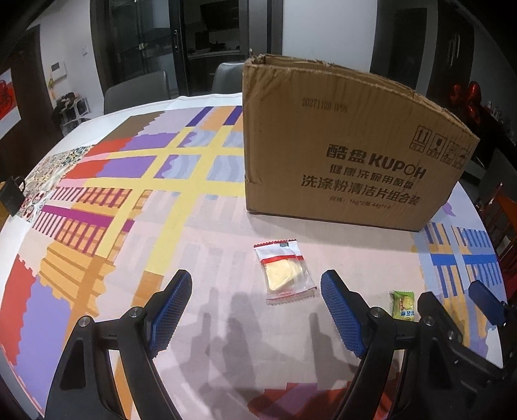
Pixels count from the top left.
The overall length of the yellow snack at (x=280, y=271) works out to 31 mm.
To grasp the yellow snack at (x=280, y=271), the gripper must open about 21 mm.
The green packet sits 136 mm from the camera.
